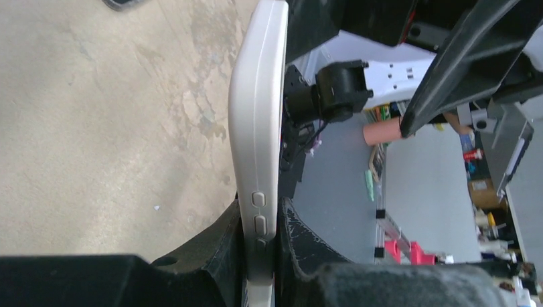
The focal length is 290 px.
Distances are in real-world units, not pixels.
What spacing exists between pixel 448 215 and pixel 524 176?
31.82 inches

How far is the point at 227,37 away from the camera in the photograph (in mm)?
442

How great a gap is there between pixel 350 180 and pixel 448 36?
2.076 ft

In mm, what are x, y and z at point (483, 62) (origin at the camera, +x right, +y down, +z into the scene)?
(107, -46, 142)

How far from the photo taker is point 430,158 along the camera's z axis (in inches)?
107.96

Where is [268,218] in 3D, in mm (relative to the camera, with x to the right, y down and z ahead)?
(-1, 20, 90)

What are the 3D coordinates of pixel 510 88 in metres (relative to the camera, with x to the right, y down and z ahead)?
(0.351, -0.095, 0.410)

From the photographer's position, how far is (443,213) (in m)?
2.450

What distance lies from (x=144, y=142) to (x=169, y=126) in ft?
0.124

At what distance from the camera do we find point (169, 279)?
42mm

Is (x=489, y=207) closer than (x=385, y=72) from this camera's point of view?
No

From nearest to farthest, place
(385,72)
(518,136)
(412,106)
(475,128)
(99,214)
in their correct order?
(412,106), (99,214), (385,72), (518,136), (475,128)

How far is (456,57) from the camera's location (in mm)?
106

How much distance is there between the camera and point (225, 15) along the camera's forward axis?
45.0 cm

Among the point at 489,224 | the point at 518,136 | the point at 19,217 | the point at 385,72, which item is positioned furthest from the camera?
the point at 489,224

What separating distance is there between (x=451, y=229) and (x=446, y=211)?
166 millimetres

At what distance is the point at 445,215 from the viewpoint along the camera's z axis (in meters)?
2.435

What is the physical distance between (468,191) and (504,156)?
2212mm

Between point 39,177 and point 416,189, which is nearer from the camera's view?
point 39,177

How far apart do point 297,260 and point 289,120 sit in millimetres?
451

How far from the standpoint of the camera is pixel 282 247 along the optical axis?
87 mm

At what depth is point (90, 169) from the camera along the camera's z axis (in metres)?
0.257
